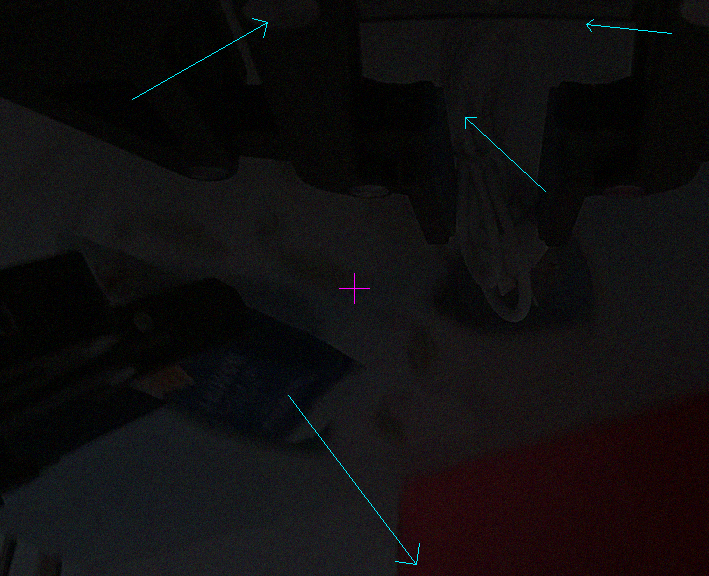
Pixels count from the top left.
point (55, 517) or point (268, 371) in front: point (268, 371)
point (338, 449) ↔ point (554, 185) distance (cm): 33.7
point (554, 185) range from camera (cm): 10.9
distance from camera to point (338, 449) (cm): 42.5
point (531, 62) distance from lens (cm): 22.3
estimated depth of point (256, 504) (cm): 49.3
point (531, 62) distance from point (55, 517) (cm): 50.8
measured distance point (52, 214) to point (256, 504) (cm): 27.1
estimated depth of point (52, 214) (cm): 30.0
